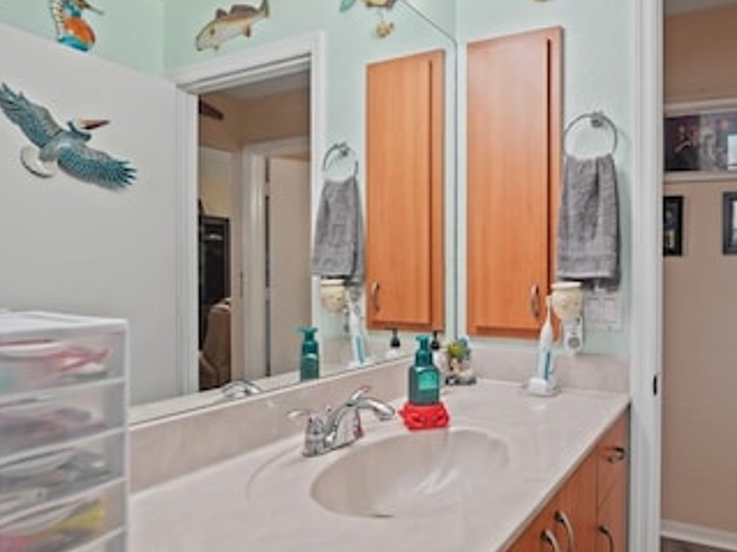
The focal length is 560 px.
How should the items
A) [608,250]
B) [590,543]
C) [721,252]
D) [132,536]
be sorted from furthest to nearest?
[721,252] → [608,250] → [590,543] → [132,536]

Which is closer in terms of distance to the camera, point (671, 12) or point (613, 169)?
point (613, 169)

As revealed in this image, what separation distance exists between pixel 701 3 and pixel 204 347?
2.29 meters

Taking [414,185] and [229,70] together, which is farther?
[414,185]

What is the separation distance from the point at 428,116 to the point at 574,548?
125 centimetres

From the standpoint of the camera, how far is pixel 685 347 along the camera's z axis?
2227 millimetres

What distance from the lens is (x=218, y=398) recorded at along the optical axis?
3.65 feet

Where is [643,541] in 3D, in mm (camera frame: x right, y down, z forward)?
(752, 729, 1358)

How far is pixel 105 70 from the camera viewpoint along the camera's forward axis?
959 mm

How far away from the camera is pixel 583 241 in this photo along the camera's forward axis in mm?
1418

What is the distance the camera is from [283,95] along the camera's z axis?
1268 millimetres

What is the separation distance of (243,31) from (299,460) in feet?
2.68

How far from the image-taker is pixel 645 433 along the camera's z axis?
136cm

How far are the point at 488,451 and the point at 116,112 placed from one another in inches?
35.5

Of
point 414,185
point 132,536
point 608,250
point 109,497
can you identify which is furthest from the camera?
point 414,185

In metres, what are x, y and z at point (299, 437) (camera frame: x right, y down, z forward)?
(-0.12, 0.34, 1.21)

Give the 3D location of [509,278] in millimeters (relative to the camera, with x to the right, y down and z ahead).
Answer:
(441, 8, 1629)

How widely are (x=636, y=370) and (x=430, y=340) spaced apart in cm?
59

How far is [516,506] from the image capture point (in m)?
0.77

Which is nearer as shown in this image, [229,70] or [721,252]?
[229,70]

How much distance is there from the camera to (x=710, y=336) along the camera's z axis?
2160mm

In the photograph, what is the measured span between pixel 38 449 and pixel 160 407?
41cm

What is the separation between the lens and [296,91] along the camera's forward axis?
51.3 inches
